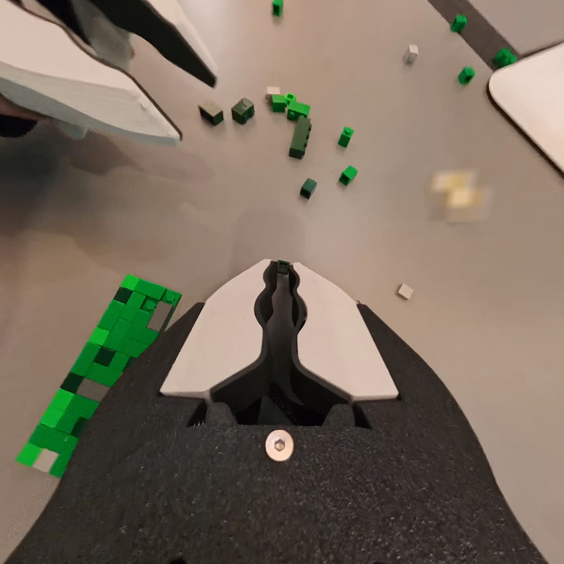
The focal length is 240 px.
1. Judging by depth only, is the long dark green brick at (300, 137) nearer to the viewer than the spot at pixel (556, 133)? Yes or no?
yes
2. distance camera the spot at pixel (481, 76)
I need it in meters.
Roughly 0.225 meters from the viewpoint.
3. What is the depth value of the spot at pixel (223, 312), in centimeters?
Estimated at 9.0 centimeters.
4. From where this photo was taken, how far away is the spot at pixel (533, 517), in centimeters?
The depth is 12.7 centimeters.
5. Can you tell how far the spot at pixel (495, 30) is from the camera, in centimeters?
It's about 24.6 centimeters away.
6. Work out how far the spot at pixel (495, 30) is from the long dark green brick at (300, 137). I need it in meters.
I get 0.270 meters.
